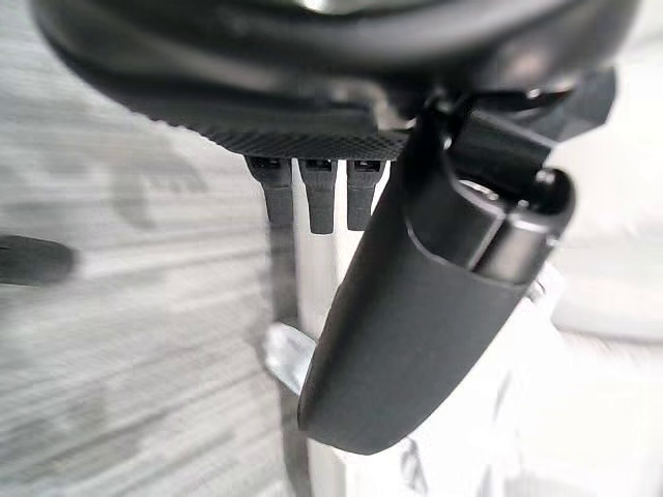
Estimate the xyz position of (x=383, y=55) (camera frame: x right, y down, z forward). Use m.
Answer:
(0.005, -0.030, 0.046)

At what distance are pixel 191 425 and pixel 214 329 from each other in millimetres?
205

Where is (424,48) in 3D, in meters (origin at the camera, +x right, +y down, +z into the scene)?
(0.011, -0.031, 0.045)

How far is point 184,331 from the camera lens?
65.3 cm

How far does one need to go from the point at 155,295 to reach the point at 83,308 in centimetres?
11.0

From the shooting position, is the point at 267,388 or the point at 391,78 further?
the point at 267,388

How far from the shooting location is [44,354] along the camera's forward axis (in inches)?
19.84

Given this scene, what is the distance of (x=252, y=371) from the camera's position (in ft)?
2.52

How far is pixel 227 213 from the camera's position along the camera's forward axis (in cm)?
69.4

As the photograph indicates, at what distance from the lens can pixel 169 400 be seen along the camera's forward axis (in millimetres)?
640

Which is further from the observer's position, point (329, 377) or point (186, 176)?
point (186, 176)

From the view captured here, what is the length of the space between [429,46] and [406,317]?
0.04 meters

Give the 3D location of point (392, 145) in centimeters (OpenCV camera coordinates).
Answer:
(1.0, -2.6, 6.9)

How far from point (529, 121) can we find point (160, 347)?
725 millimetres

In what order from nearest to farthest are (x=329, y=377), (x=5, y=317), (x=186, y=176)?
1. (x=329, y=377)
2. (x=5, y=317)
3. (x=186, y=176)

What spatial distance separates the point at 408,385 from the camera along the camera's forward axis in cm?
6.6

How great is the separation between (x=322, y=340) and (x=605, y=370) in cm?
85.4

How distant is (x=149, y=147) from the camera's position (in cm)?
58.2

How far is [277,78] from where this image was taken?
48mm

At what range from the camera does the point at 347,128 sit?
6.2 cm

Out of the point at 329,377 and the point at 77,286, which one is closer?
the point at 329,377

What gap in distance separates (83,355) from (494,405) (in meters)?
0.74

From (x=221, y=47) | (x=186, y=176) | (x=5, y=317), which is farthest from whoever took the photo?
(x=186, y=176)
